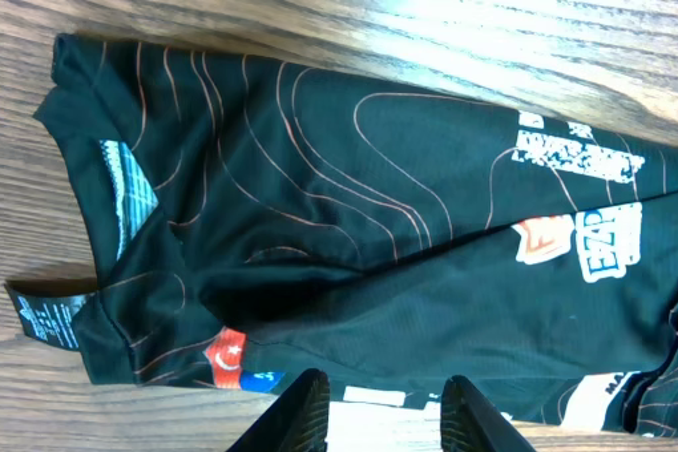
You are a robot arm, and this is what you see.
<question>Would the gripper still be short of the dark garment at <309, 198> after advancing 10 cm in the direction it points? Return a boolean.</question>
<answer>false</answer>
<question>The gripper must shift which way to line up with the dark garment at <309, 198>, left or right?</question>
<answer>Easy: left.</answer>
